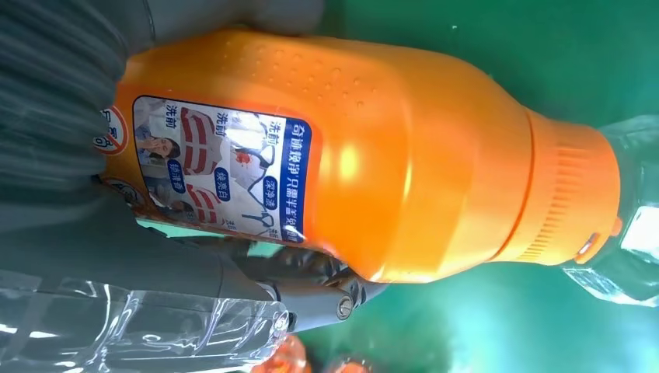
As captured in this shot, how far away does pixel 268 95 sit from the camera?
143mm

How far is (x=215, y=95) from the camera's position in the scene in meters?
0.144

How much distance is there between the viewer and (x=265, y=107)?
0.468 ft

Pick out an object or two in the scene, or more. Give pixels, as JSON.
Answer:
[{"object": "orange bottle", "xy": [389, 155]}]
